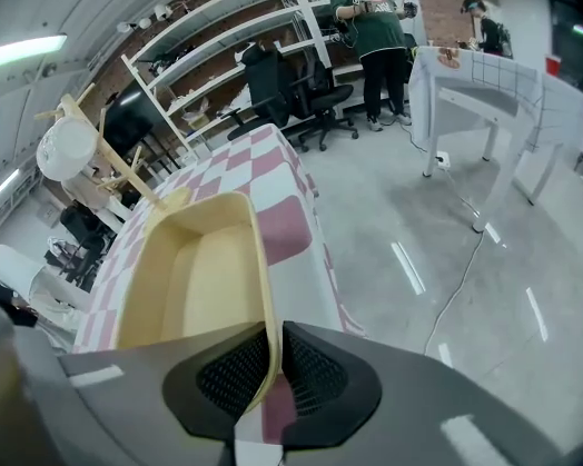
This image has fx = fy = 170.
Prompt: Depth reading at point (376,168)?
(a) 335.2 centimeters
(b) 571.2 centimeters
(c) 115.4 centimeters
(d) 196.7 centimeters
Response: c

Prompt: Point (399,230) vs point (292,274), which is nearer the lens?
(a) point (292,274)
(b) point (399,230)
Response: a

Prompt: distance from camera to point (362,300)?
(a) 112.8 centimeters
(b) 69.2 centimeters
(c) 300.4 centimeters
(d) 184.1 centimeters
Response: b

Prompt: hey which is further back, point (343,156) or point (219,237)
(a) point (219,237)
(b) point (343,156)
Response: b

